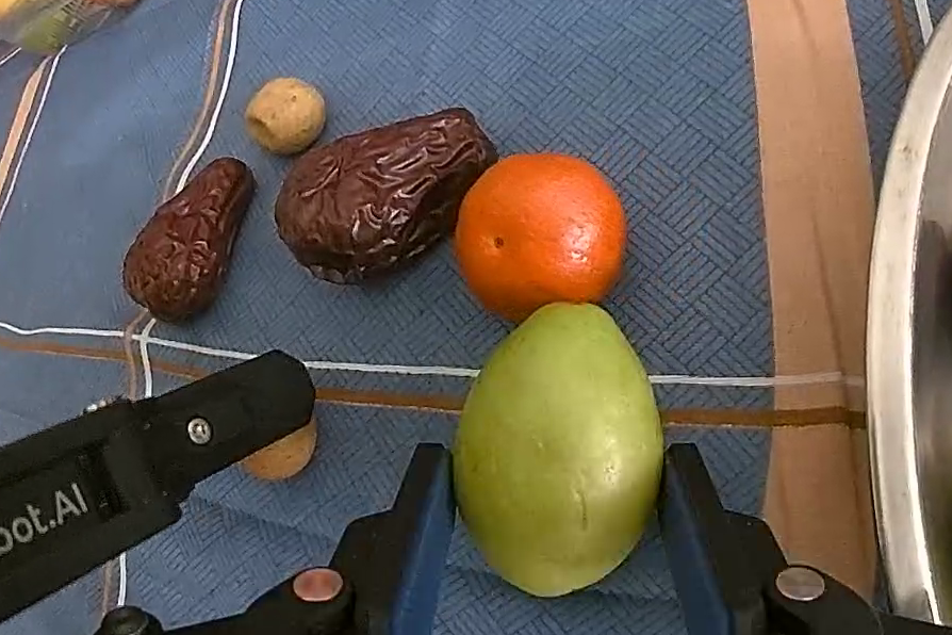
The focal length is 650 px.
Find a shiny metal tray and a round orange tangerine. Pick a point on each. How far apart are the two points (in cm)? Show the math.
Shiny metal tray: at (905, 224), depth ≈ 9.4 cm
Round orange tangerine: at (540, 234), depth ≈ 12.3 cm
Gap in the image plane ≈ 5.9 cm
Depth gap = 12.3 - 9.4 = 2.9 cm
Straight-line distance = √(gap in the image plane² + depth gap²) = √(5.9² + 2.9²) = 6.6 cm
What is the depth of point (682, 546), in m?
0.093
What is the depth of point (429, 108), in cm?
17.1
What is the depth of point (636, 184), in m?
0.144
